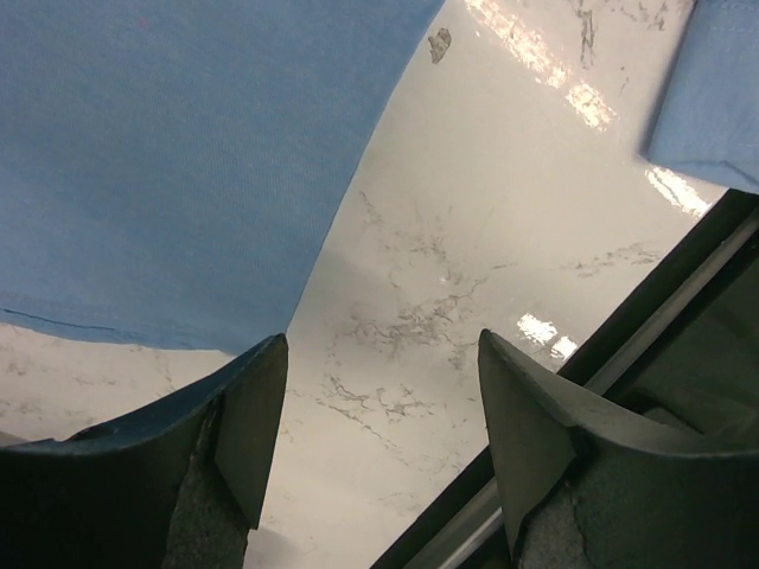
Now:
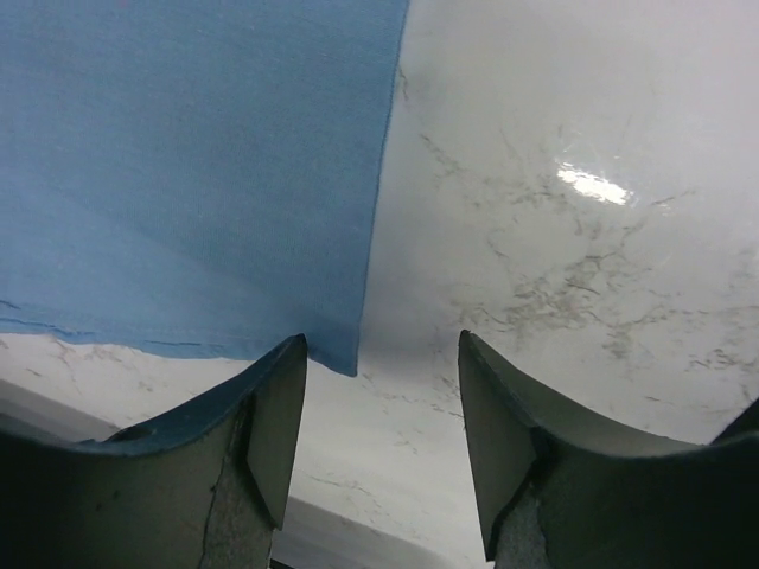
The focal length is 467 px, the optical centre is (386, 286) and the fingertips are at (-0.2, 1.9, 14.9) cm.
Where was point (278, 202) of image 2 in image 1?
[243, 218]
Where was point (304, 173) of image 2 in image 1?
[272, 201]
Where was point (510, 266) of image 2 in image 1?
[400, 295]
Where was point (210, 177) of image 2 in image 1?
[183, 184]
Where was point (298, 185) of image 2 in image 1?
[265, 209]
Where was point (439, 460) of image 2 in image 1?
[310, 448]
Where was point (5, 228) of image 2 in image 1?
out of view
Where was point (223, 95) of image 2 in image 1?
[216, 123]
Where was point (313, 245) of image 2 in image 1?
[263, 258]
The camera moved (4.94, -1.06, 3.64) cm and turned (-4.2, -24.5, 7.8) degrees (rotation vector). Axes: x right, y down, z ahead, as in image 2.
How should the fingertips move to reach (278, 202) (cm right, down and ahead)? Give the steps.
Match in image 1: (243, 218)
Lens distortion: small
Corrected for the turn = (243, 218) rotated by (4.2, 24.5, -7.8) degrees = (436, 192)
Parallax in x = 436 − 278 = 158 px
Pixels from centre = 436 − 386 = 50 px
Depth = (focal length × move right − pixels from centre × move ahead) ÷ parallax = (467 × 4.94 − 50 × 3.64) ÷ 158 = (2306.98 − 182) ÷ 158 = 2124.98 ÷ 158 = 13.4 cm
Right of the camera = (x − centre x) × depth ÷ focal length = (278 − 386) × 13.4 ÷ 467 = -3.1 cm
Down from the camera = (y − centre y) × depth ÷ focal length = (202 − 286) × 13.4 ÷ 467 = -2.4 cm
From the fingertips = (right, down, depth) − fingertips = (-3.1, -2.4, 13.4) − (-0.2, 1.9, 14.9) = (-2.9, -4.3, -1.5) cm
Between the fingers? no
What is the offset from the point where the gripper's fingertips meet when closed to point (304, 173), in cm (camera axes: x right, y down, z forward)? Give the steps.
Match in image 1: (272, 201)
Lens distortion: small
Corrected for the turn = (272, 201) rotated by (4.2, 24.5, -7.8) degrees = (461, 169)
Parallax in x = 461 − 304 = 157 px
Pixels from centre = 461 − 386 = 75 px
Depth = (focal length × move right − pixels from centre × move ahead) ÷ parallax = (467 × 4.94 − 75 × 3.64) ÷ 157 = (2306.98 − 273) ÷ 157 = 2033.98 ÷ 157 = 13.0 cm
Right of the camera = (x − centre x) × depth ÷ focal length = (304 − 386) × 13.0 ÷ 467 = -2.3 cm
Down from the camera = (y − centre y) × depth ÷ focal length = (173 − 286) × 13.0 ÷ 467 = -3.1 cm
From the fingertips = (right, down, depth) − fingertips = (-2.3, -3.1, 13.0) − (-0.2, 1.9, 14.9) = (-2.1, -5.0, -1.9) cm
Between the fingers? no
